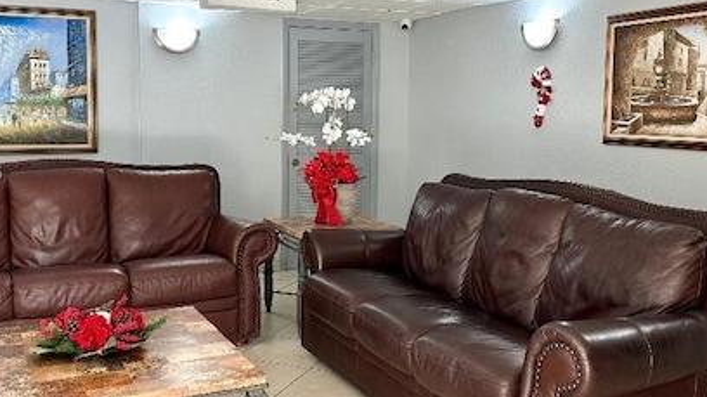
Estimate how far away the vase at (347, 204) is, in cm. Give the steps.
Edge pixels: (345, 183), (345, 223)
True size ~ 24.8 cm
Size in the image = 223 - 183 = 40 px
Focal length ~ 770 px
Distance from the camera = focal length * true size / size in the image = 770 * 24.8 / 40 = 477.4 cm
